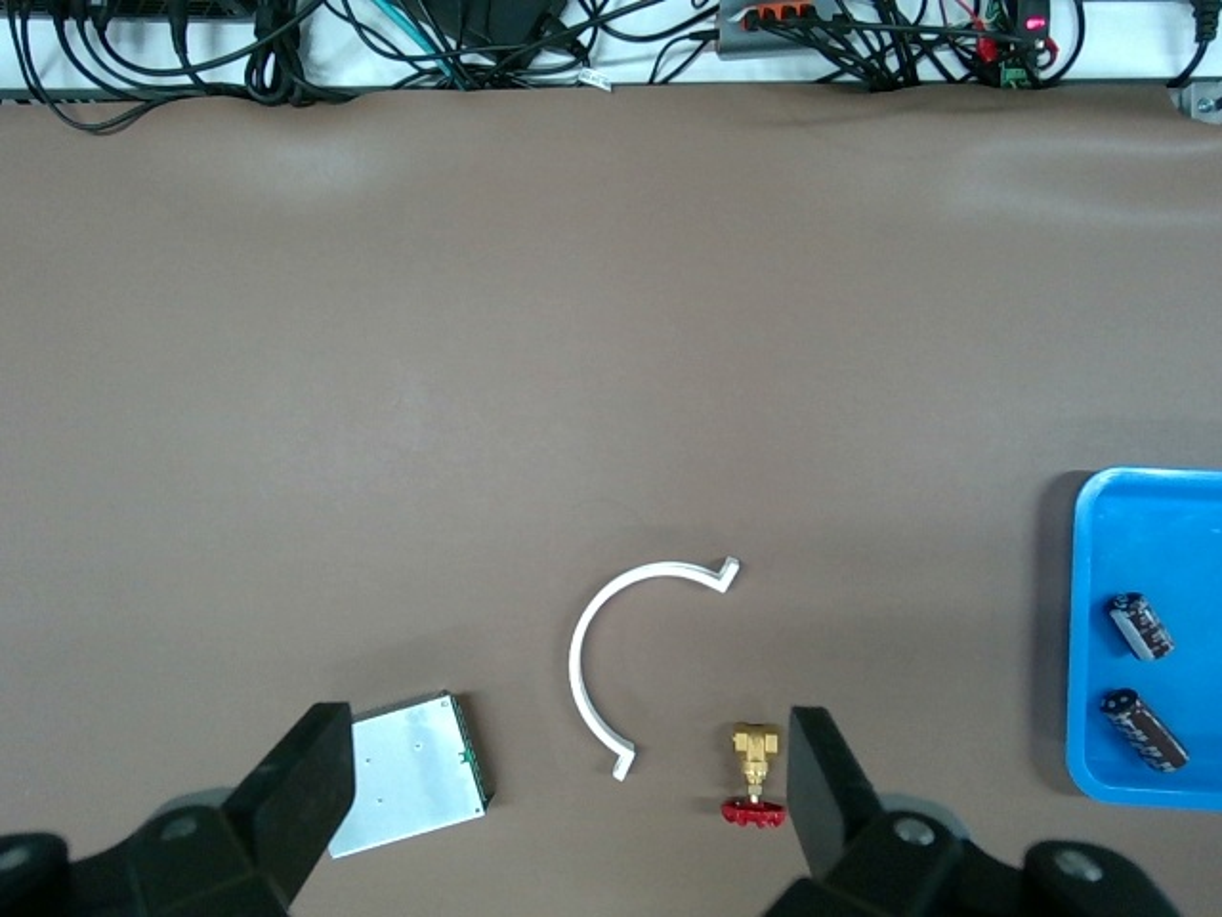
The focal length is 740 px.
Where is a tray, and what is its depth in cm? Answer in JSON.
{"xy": [1127, 526], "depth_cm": 60.0}
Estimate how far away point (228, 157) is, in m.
0.638
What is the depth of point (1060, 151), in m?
0.615
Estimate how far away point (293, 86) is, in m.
0.627
